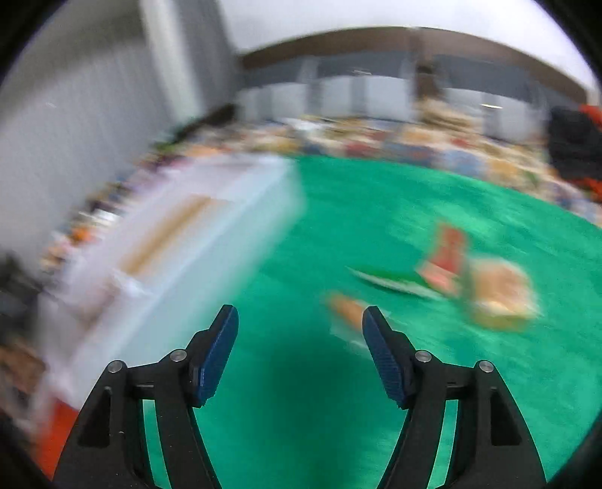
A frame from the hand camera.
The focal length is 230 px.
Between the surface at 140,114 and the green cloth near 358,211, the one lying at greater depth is the surface at 140,114.
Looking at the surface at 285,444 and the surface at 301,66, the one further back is the surface at 301,66.
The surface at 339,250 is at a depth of 33 cm.
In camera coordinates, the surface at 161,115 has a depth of 146 cm.
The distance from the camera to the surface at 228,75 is 144 cm.
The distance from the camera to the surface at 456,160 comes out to 63 cm.
